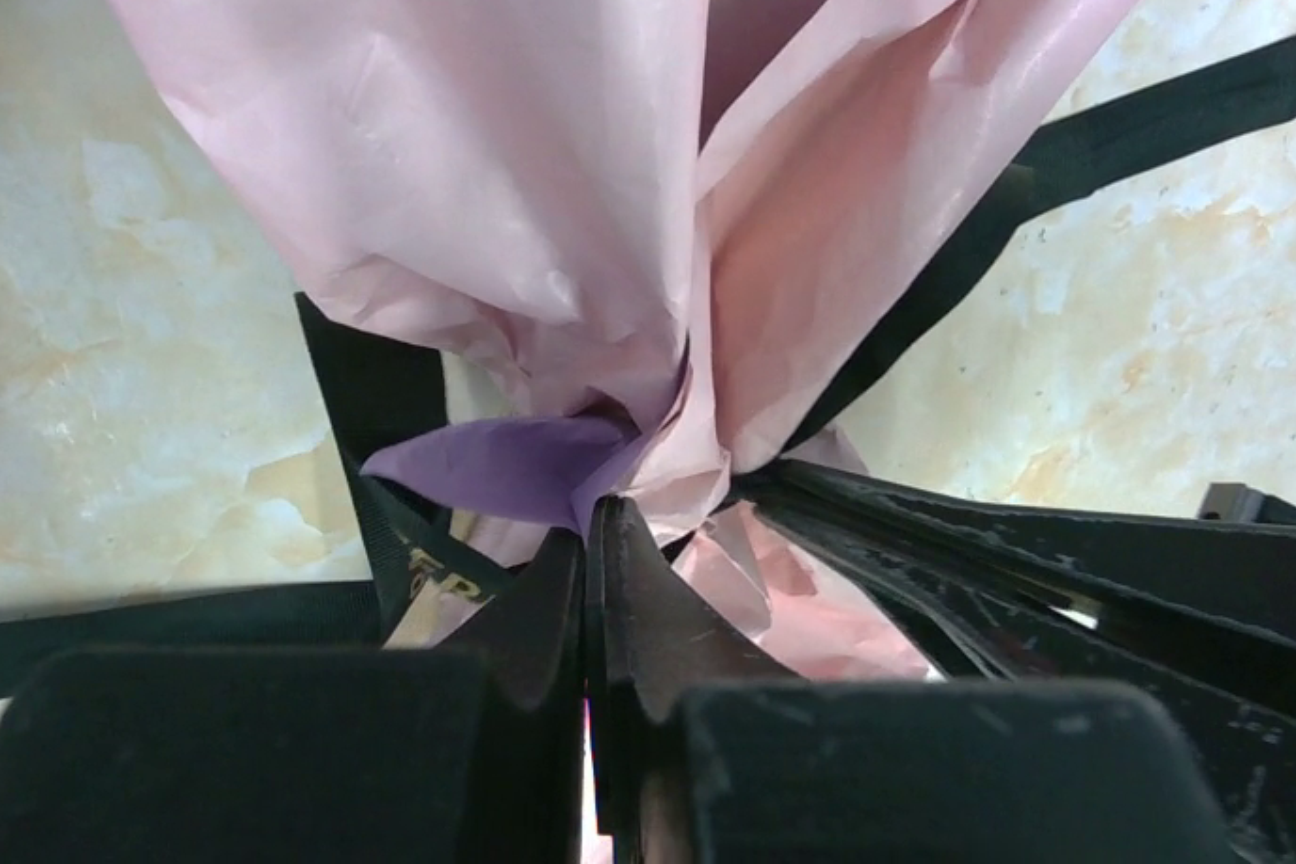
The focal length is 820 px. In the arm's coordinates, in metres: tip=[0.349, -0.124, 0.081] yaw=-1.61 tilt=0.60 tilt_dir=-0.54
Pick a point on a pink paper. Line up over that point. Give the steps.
Pink paper: at (601, 172)
Going straight down, the gripper lands at: (520, 403)
Gap right in the picture ≈ -0.005 m, ignoring height (the point only appears right of the landing spot because of the viewpoint)
Gap up in the picture ≈ 0.062 m
Picture right, in the arm's axes = (cos(yaw), sin(yaw)) = (cos(-1.61), sin(-1.61)) = (-0.039, -0.999)
Picture up, in the arm's axes = (-sin(yaw), cos(yaw)) = (0.999, -0.039)
Move = gap right × picture right + gap up × picture up = -0.005 × (-0.039, -0.999) + 0.062 × (0.999, -0.039) = (0.062, 0.003) m
New position = tip + move = (0.349, -0.124) + (0.062, 0.003) = (0.411, -0.121) m
Distance to move = √(0.062² + 0.003²) = 0.062 m
Lined up before the move (within 0.02 m)? 0.062 ≥ 0.02, so no
